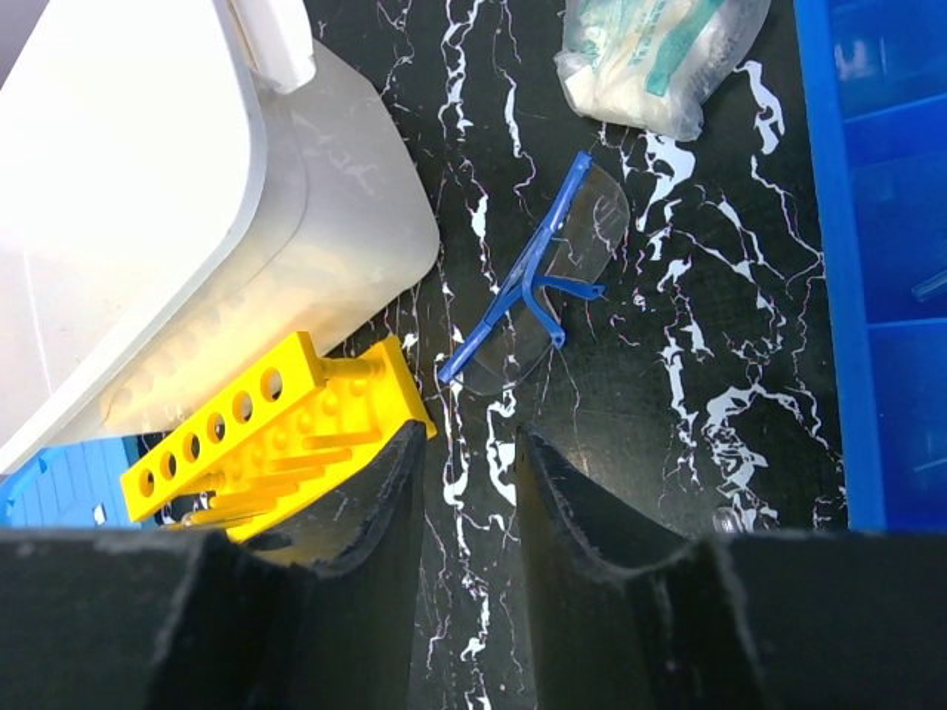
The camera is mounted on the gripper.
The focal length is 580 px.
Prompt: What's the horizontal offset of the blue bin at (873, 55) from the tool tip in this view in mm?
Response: Just about 189 mm right.

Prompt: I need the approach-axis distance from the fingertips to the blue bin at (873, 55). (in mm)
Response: 203 mm from the fingertips.

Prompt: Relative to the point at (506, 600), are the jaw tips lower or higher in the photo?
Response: The jaw tips are higher in the photo.

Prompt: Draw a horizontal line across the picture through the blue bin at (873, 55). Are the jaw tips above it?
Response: No.

